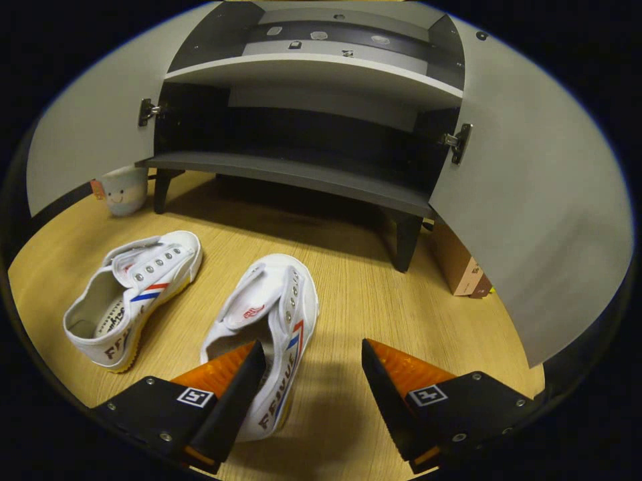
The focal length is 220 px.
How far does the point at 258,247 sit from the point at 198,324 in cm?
16.3

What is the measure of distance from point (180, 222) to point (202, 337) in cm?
26.4

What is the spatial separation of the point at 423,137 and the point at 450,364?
455mm

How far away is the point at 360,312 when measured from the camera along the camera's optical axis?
24.7 centimetres

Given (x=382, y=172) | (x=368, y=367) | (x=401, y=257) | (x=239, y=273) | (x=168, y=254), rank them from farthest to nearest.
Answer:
(x=382, y=172) > (x=401, y=257) > (x=239, y=273) > (x=168, y=254) > (x=368, y=367)

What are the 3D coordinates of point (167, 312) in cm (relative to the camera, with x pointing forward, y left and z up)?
(18.2, 17.3, -9.2)

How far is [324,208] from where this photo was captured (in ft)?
1.552

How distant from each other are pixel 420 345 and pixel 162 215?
1.652 ft

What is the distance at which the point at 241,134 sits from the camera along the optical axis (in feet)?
1.617

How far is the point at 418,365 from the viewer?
95 millimetres

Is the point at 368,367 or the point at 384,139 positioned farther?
the point at 384,139

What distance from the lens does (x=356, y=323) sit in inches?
9.08

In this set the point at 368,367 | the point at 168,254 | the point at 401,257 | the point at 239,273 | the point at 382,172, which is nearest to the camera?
the point at 368,367

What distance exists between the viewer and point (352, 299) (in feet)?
0.861

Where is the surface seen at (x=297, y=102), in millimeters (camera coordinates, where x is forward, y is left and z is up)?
(425, 54, 392)

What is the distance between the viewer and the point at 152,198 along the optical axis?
39.3 centimetres

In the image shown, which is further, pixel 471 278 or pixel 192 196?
pixel 192 196

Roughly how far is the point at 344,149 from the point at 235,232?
1.171 ft

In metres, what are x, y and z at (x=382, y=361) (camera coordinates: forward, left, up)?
(0.106, -0.038, -0.083)

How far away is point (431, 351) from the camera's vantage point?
20.4 cm

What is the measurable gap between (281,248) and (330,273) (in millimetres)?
88

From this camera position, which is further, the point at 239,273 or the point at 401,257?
the point at 401,257

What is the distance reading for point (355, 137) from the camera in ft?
1.546
